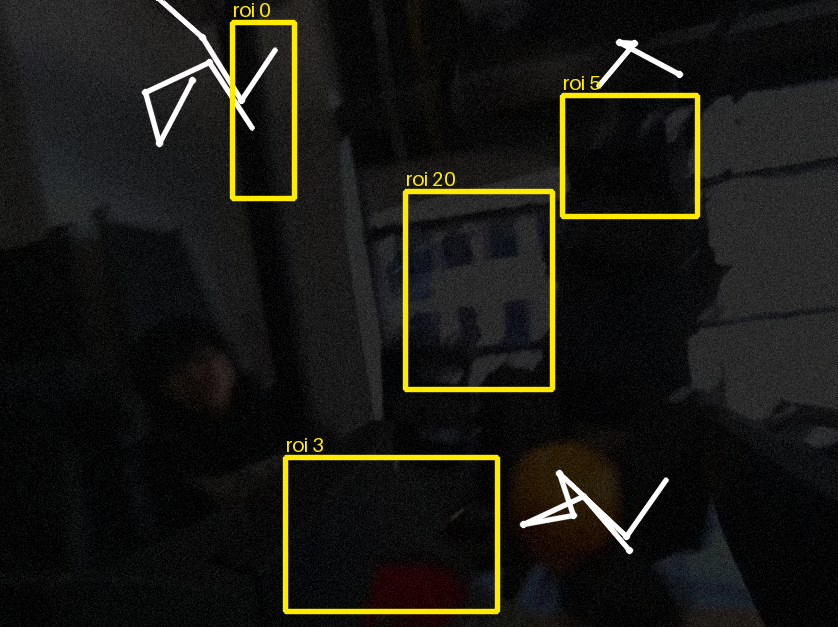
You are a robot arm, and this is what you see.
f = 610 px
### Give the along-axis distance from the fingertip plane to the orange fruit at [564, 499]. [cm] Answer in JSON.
{"answer_cm": 3.3}

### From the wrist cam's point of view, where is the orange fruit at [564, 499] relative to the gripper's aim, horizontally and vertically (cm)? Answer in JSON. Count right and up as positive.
{"right_cm": 0.5, "up_cm": -3.7}

